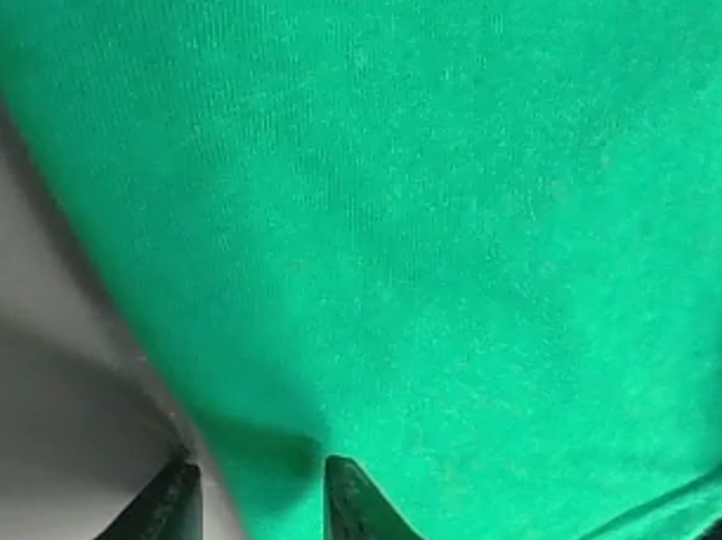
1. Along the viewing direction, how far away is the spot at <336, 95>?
About 11.4 cm
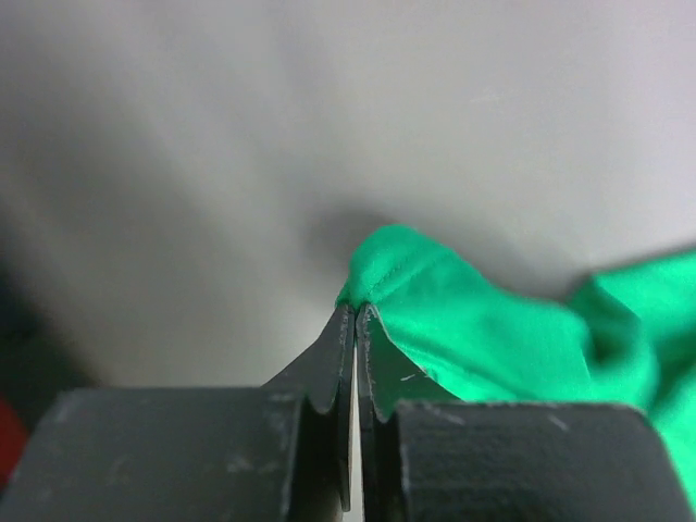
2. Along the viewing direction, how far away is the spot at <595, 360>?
About 18.5 cm
